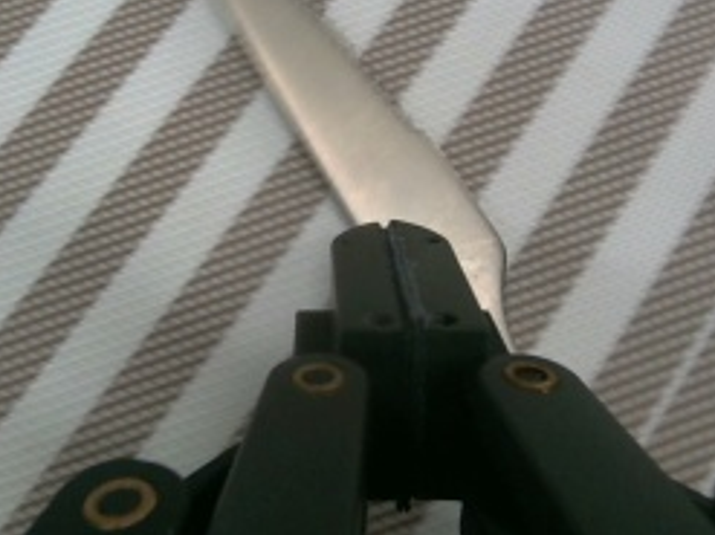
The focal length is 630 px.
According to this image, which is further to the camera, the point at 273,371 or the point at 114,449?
the point at 114,449

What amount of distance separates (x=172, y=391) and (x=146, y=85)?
0.058m

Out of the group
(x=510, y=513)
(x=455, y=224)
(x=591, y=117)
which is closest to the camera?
(x=510, y=513)

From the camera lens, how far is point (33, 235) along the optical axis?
0.370 feet

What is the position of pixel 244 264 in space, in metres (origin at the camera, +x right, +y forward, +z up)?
(-0.020, 0.113, 0.001)

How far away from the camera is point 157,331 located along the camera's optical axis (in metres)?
0.111

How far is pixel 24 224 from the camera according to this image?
11.3 cm

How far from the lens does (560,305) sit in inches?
4.50

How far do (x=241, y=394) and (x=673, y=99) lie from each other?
0.320ft

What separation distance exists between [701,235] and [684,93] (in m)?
0.028

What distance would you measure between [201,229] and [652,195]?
8.3cm

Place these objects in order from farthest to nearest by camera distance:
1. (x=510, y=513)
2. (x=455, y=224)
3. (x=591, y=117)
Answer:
(x=591, y=117) > (x=455, y=224) > (x=510, y=513)

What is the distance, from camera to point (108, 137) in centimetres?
11.6

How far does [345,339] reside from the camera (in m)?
0.076

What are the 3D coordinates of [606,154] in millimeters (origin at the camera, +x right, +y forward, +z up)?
(46, 119, 21)

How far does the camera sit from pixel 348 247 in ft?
0.308

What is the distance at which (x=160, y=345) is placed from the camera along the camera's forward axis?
0.362ft

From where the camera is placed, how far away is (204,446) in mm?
108

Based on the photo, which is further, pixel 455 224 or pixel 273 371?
pixel 455 224

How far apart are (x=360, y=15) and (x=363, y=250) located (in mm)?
57

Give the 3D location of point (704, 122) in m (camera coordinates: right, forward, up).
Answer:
(0.066, 0.121, 0.027)

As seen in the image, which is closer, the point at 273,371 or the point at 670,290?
the point at 273,371

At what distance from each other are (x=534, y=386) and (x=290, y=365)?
27 millimetres
